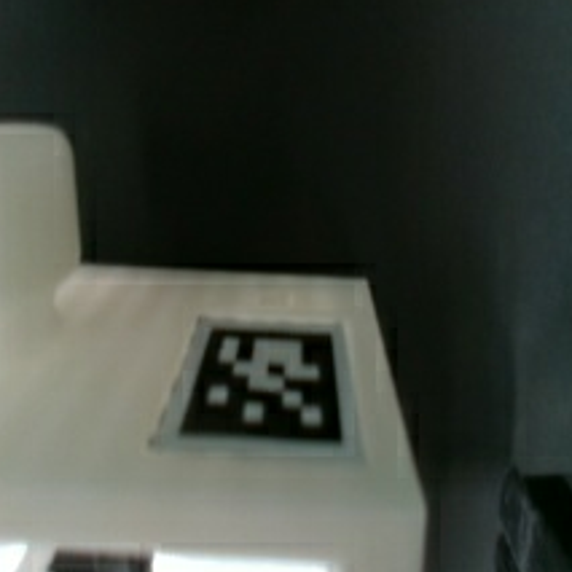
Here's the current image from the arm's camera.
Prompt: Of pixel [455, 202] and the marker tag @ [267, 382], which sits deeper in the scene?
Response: Pixel [455, 202]

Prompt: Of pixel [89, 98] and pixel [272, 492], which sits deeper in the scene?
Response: Pixel [89, 98]

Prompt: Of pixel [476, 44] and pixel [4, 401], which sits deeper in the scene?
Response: Pixel [476, 44]

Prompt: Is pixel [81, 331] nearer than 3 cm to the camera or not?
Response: No

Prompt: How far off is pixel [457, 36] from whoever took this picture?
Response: Approximately 7.7 cm

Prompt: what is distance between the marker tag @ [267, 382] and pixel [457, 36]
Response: Approximately 5.1 cm

